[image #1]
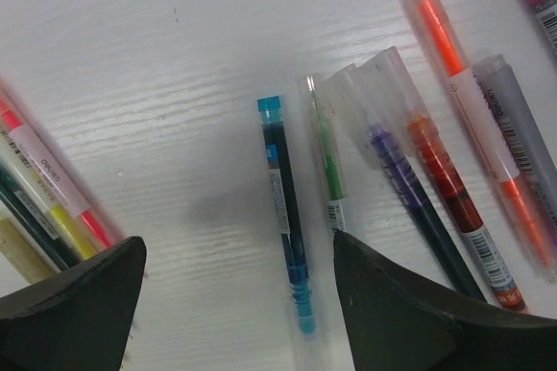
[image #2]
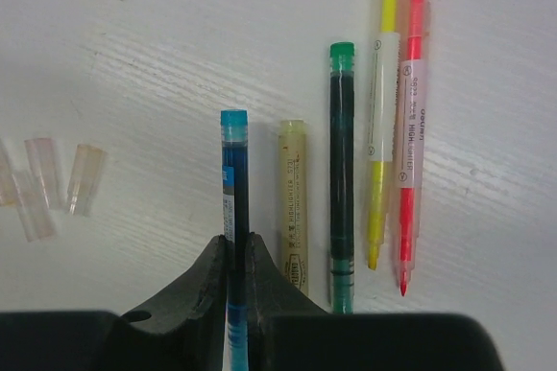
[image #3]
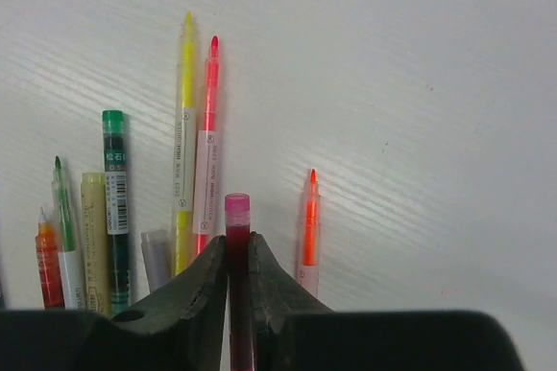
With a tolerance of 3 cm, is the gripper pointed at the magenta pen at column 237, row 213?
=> Yes.
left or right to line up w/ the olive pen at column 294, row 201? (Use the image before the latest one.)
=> The olive pen at column 294, row 201? right.
